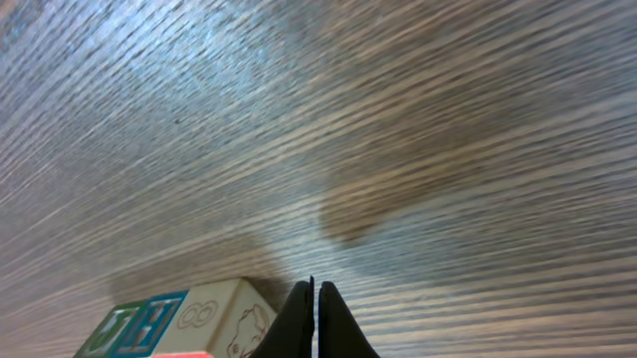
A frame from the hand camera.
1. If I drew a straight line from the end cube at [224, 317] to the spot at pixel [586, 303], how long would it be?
about 11.4 centimeters
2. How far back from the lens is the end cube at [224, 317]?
about 11.2 centimeters
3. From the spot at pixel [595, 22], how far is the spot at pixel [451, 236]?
about 5.7 centimeters
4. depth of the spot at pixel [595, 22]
about 5.8 centimeters
